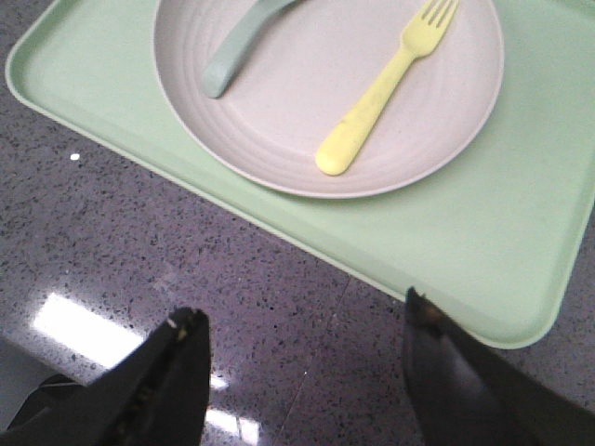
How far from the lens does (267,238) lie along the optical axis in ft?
0.935

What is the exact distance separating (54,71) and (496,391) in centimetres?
33.4

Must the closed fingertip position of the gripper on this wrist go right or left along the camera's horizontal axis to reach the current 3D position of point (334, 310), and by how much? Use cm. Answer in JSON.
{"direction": "right", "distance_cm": 2.1}

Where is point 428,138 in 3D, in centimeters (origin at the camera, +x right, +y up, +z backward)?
(8.7, 4.8, -29.9)

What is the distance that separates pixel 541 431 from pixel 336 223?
22.7 cm

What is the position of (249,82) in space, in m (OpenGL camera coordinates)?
(-0.031, 0.088, -0.311)

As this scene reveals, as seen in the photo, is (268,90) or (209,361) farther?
(268,90)

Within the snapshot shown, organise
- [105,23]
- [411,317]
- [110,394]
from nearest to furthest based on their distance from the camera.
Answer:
1. [110,394]
2. [411,317]
3. [105,23]

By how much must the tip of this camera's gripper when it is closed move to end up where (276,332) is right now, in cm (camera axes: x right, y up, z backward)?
(-1.4, -3.8, -15.2)

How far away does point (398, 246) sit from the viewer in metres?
0.284

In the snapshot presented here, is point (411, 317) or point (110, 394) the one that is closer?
point (110, 394)

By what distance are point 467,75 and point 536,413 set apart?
0.282m

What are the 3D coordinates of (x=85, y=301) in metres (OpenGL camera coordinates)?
(-0.123, -0.052, -0.270)

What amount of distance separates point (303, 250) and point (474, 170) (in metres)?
0.125

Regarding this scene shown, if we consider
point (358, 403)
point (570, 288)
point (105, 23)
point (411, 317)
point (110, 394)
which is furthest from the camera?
point (105, 23)

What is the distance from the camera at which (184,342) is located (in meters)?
0.096

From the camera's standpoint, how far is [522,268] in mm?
282

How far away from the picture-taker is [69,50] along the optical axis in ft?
1.047

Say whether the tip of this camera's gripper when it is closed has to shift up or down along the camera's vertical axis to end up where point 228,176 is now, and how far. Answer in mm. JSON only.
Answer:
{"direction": "up", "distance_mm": 55}

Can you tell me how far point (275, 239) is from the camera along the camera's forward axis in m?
0.285

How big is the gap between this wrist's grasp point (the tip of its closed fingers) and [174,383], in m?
0.037

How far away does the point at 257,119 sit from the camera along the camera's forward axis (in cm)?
30.4

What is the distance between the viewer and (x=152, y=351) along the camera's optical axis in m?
0.089

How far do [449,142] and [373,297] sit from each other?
0.106 metres

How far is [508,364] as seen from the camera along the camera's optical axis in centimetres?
8.2

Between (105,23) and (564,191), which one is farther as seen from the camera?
(105,23)
